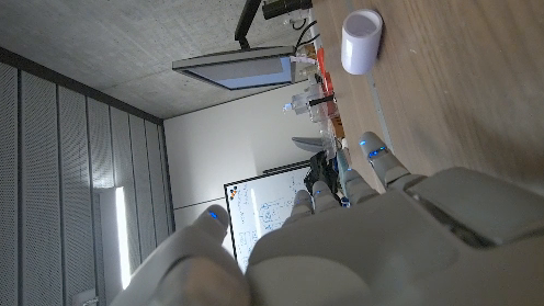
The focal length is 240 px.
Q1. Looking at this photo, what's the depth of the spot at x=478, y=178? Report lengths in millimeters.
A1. It's 61 mm away.

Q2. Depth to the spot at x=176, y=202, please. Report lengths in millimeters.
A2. The spot at x=176, y=202 sits about 2454 mm away.

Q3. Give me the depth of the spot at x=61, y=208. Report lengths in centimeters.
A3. Depth: 146.8 cm.

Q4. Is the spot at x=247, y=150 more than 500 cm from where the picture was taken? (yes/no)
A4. no

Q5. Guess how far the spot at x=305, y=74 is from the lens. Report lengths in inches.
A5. Its depth is about 86.2 in.

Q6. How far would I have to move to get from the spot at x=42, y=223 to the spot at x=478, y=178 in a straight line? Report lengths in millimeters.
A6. Estimated: 1853 mm.

